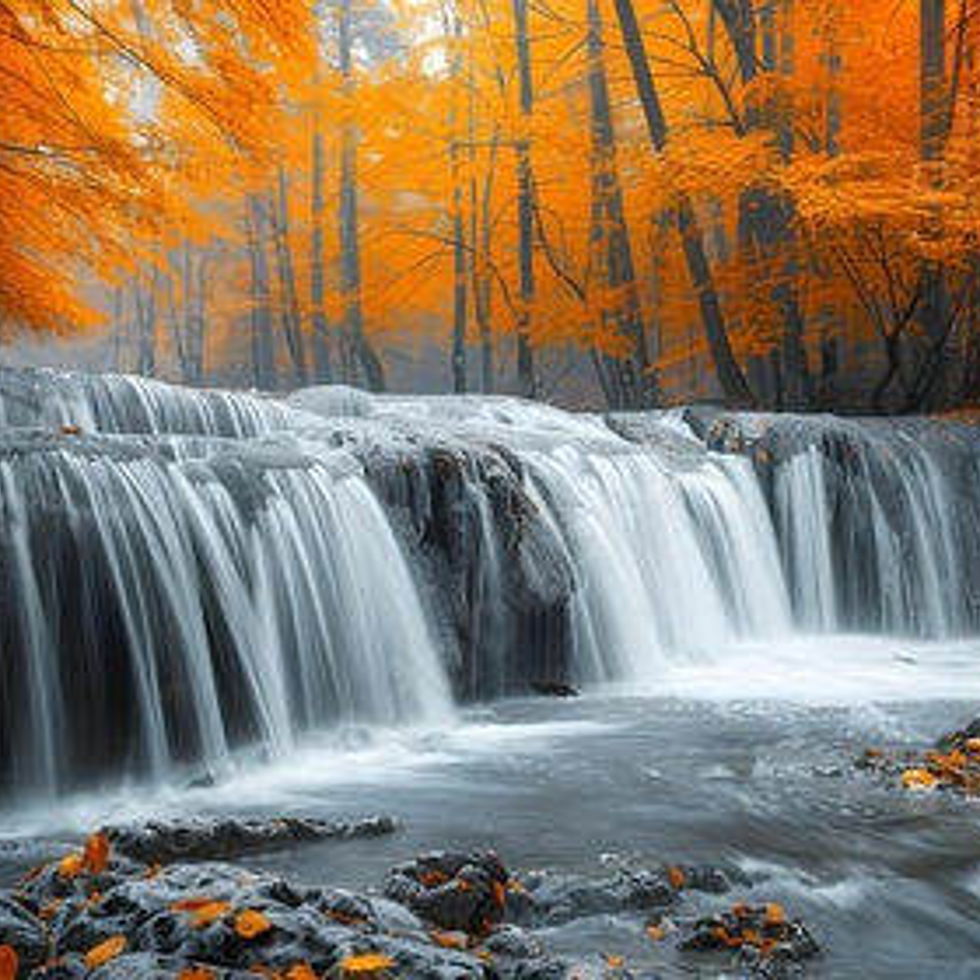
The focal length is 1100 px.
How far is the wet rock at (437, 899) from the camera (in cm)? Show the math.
Opposite edges: (379, 882), (507, 908)
Physical size ~ 35.0 cm
Size in the image = sqrt((507 - 379)**2 + (908 - 882)**2) = 131 px
Distance from the camera = focal length * physical size / size in the image = 1100 * 35.0 / 131 = 293.9 cm
